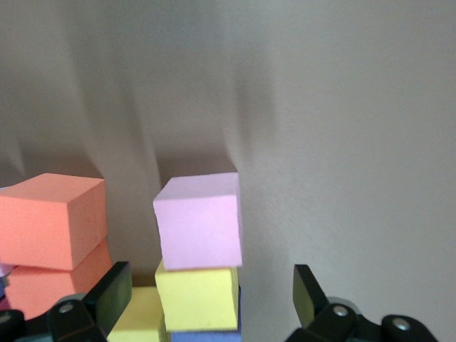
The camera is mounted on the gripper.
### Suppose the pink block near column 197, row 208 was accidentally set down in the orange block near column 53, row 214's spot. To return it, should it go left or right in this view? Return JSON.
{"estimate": "right"}

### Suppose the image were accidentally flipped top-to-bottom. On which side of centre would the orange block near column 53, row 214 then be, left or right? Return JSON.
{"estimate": "left"}

